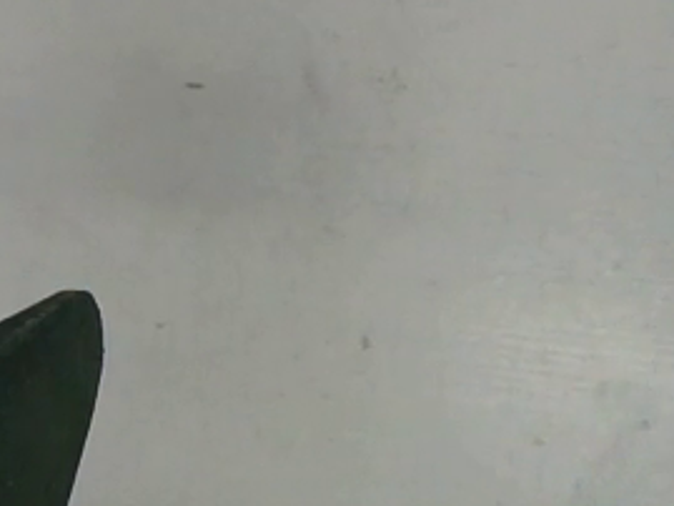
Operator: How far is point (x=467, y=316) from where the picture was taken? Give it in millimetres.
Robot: Somewhere near 427 millimetres.
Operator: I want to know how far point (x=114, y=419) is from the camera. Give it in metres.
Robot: The camera is 0.518 metres from point (x=114, y=419).
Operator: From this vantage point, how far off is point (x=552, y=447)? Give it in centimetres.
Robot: Its depth is about 39.5 centimetres.
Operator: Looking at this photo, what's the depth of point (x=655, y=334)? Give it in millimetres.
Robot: Around 383 millimetres.
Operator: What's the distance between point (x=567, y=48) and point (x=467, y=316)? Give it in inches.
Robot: ~5.0 inches
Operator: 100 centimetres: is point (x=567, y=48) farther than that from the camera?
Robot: No
